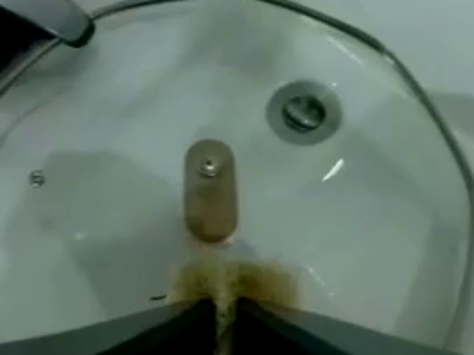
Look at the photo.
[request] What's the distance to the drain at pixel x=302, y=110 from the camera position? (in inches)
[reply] Maybe 8.3 inches.
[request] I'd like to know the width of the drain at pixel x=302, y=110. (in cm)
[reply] 5.9 centimeters wide.
